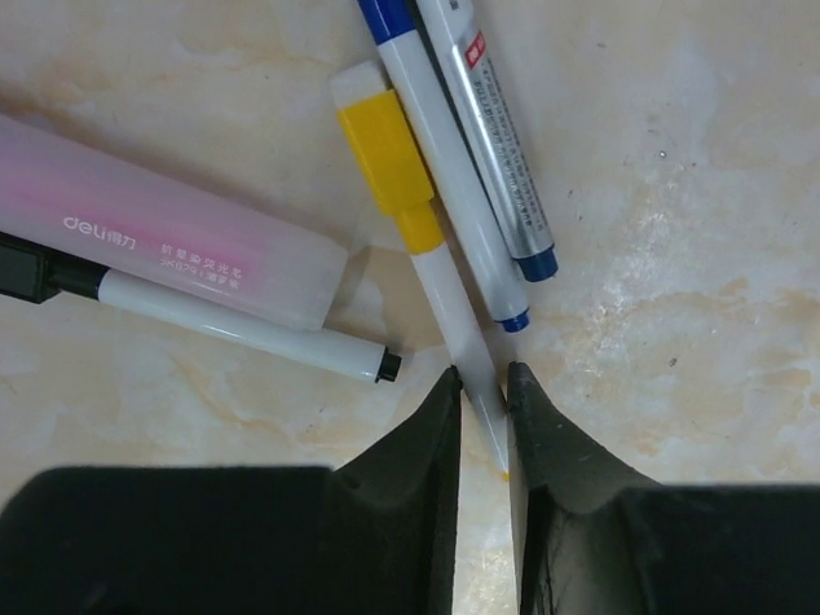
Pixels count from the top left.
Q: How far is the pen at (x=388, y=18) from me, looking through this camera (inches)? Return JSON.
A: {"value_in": 4.3}
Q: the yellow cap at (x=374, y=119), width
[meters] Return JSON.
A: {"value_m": 0.012}
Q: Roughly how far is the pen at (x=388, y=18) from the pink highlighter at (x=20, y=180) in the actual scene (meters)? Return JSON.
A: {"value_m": 0.081}
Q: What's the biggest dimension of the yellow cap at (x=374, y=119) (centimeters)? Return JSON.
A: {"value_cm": 3.5}
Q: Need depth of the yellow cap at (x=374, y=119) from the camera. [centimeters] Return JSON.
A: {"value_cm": 11.6}
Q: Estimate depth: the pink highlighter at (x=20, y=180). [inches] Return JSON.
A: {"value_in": 4.4}
